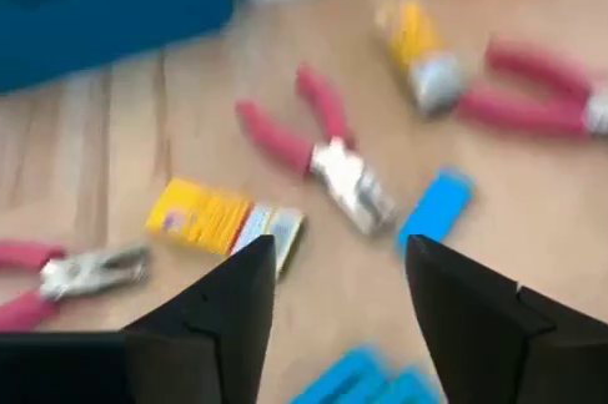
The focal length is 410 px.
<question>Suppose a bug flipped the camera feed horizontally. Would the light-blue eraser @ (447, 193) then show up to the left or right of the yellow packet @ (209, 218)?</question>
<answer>Left</answer>
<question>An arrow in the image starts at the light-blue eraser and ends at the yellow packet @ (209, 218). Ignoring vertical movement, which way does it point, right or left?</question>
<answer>Left</answer>
